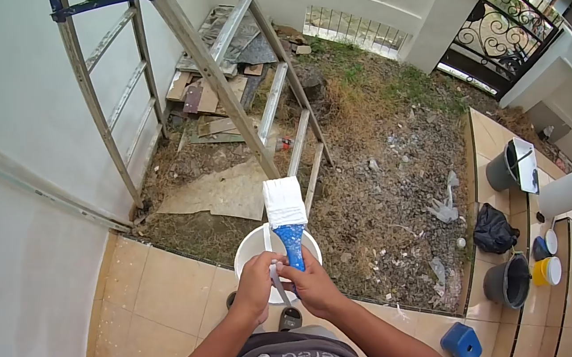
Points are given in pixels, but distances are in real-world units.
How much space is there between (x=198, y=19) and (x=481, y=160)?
2.430m

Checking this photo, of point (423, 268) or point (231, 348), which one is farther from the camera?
point (423, 268)

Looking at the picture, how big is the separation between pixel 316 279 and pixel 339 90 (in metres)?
1.619

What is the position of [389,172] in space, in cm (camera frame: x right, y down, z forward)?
(68.5, -5.8, 172.7)

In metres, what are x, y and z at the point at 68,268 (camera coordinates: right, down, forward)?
(-0.995, 0.380, 0.911)

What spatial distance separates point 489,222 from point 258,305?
188.5 centimetres

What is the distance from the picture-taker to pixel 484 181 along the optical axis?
1.719 meters

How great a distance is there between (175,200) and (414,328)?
5.362 ft

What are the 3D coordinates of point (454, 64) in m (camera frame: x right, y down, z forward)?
(1.530, -1.081, 1.980)

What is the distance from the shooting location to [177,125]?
5.852 feet

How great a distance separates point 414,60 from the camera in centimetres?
208.2

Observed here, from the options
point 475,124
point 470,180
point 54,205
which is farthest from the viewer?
point 475,124

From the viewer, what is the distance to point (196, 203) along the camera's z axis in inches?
60.09

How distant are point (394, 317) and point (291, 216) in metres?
1.272

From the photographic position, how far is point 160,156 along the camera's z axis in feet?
5.559

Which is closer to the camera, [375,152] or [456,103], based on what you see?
[375,152]

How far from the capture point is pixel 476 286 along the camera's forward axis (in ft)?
4.571

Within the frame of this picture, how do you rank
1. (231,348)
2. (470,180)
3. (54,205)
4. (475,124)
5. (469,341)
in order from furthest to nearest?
(475,124) > (470,180) > (469,341) > (54,205) > (231,348)

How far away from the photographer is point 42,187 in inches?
28.36

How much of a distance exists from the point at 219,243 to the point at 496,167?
6.659ft

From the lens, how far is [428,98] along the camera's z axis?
2.050 m

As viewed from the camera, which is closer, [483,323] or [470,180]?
[483,323]

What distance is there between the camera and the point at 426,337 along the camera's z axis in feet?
4.246
